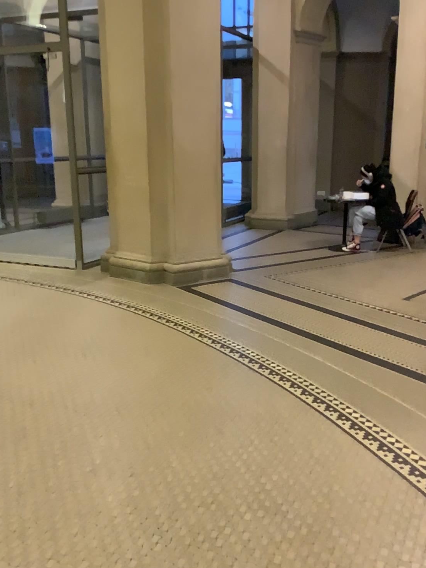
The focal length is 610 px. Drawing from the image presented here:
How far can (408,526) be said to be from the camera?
7.90 ft

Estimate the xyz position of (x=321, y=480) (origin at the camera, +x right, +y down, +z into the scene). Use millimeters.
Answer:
(491, 889, 2752)

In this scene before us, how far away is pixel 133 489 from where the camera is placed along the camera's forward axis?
106 inches

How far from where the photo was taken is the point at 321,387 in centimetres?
377

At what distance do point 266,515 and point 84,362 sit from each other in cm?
208

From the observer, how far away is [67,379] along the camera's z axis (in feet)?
12.9

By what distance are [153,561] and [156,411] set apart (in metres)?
1.27

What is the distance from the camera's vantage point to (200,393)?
3.72 m

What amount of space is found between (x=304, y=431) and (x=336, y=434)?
0.17 metres

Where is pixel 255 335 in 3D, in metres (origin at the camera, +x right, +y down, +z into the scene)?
(0.33, 0.41, 4.74)

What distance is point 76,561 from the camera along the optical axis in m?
2.24

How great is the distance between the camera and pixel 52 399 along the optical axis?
3623mm

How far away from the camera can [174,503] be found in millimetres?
2593

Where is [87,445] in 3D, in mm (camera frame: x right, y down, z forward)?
(-624, 808, 3080)

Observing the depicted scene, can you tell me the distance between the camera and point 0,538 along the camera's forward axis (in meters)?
2.38
